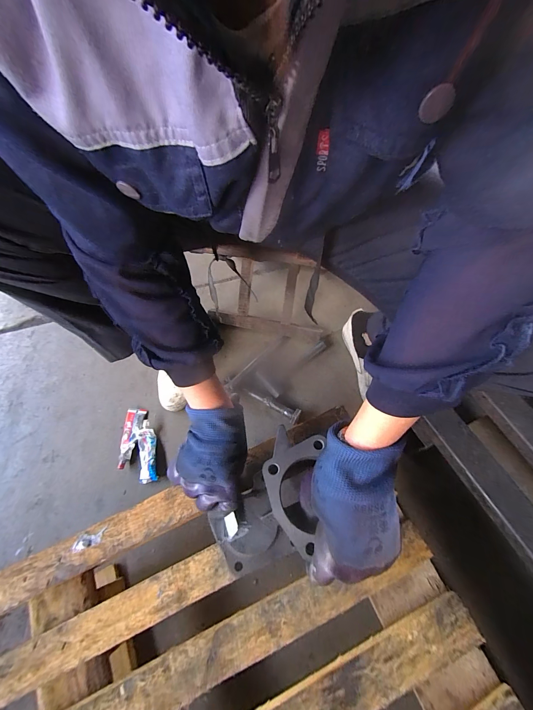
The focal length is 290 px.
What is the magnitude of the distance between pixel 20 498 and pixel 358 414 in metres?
0.693

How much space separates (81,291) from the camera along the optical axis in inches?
14.77

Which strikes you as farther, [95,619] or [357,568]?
[95,619]

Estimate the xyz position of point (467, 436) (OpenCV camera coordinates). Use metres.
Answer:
(0.315, 0.128, 0.448)

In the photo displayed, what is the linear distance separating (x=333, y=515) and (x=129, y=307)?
11.41 inches

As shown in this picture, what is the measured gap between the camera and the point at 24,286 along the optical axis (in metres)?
0.346

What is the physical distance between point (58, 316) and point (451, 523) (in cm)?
78.5

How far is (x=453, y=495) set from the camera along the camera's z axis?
1.898ft

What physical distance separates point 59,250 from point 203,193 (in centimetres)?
23.2

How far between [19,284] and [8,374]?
19.83 inches

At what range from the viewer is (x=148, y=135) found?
15.3cm

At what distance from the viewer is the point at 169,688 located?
1.092ft

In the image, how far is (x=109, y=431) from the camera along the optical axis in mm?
623

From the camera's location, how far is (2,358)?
72.6 cm

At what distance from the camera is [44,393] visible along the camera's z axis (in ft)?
2.187

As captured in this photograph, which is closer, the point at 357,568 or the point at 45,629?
the point at 357,568

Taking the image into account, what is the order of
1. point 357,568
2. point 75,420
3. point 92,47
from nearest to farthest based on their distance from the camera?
point 92,47
point 357,568
point 75,420

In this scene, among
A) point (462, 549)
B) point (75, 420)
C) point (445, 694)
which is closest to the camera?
point (445, 694)

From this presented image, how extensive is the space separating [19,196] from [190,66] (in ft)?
0.920

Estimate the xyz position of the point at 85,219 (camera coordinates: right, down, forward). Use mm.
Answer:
(-144, -108, 228)

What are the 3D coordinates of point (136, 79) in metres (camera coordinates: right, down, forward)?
(-0.061, -0.130, 0.135)

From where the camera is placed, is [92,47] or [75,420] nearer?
[92,47]

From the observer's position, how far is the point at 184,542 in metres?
0.525
